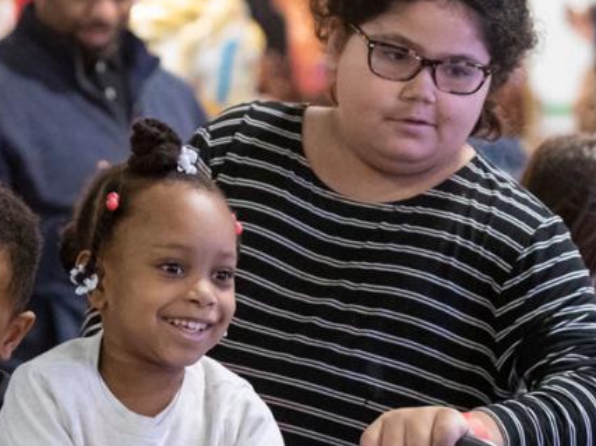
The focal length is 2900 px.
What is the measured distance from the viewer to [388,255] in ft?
12.6

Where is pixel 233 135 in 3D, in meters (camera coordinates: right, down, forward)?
(-0.09, -0.12, 4.11)

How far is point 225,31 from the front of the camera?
1121 cm

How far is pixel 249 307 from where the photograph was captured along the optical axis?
3.89m

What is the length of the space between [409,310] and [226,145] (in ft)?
1.52

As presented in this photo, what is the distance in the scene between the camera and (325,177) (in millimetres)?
3983

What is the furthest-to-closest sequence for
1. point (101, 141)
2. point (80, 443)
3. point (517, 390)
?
1. point (101, 141)
2. point (517, 390)
3. point (80, 443)

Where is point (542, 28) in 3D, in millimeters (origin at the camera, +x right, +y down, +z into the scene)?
(356, -283, 4219)

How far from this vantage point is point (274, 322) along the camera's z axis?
3.85 metres

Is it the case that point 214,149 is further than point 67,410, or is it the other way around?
point 214,149

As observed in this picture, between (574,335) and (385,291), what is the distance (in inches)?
11.0

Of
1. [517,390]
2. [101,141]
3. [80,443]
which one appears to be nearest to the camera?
[80,443]

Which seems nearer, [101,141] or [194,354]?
[194,354]

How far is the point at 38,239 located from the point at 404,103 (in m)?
0.54

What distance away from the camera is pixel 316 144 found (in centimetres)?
405

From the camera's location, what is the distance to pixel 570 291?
3.72 m

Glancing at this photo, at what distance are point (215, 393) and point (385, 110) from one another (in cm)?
58

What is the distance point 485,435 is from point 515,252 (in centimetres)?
50

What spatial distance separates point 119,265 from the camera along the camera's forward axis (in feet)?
11.0

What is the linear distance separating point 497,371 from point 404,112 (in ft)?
1.19

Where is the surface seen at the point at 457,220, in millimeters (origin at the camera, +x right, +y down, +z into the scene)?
(211, -3, 3839)

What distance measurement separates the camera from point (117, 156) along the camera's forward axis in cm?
607

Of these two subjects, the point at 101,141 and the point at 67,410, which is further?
the point at 101,141
